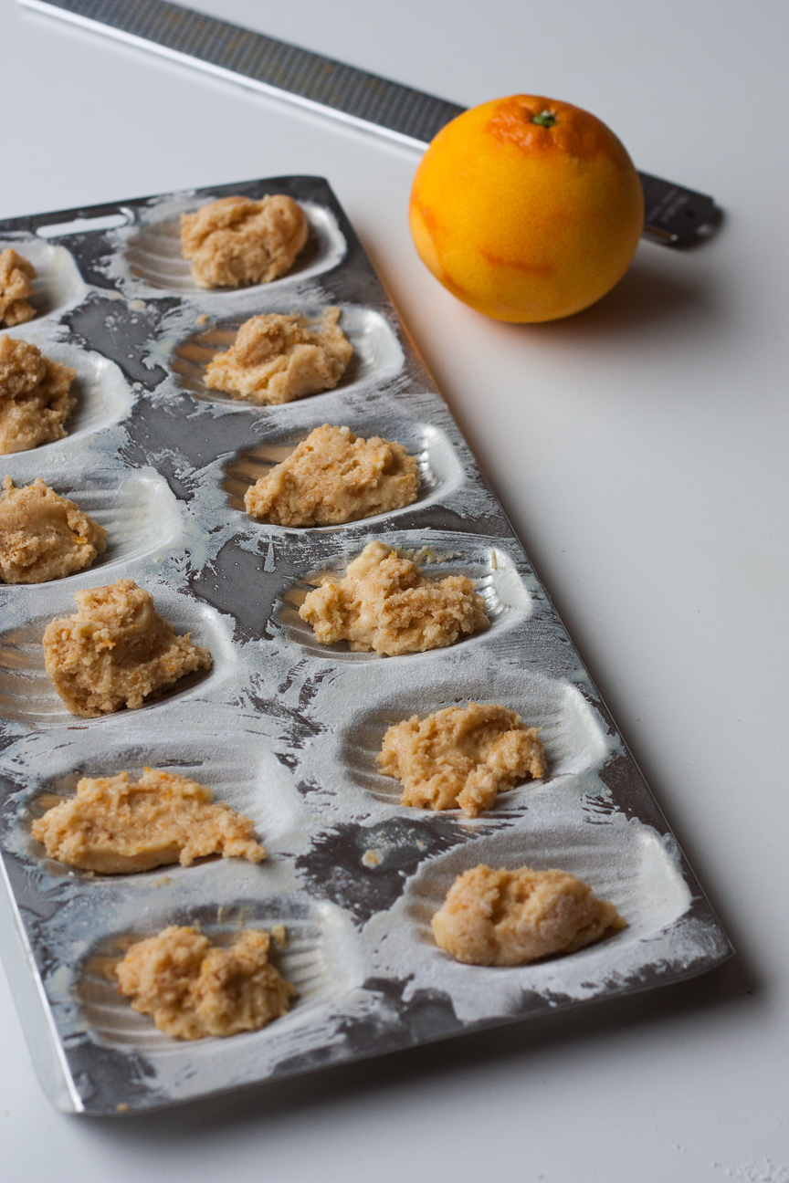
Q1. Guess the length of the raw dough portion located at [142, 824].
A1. 2.3 inches

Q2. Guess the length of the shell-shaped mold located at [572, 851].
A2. 2.9 inches

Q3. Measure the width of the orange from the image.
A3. 3.0 inches

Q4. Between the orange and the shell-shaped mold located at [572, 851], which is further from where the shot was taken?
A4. the orange

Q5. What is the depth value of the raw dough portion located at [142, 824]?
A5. 17.3 inches

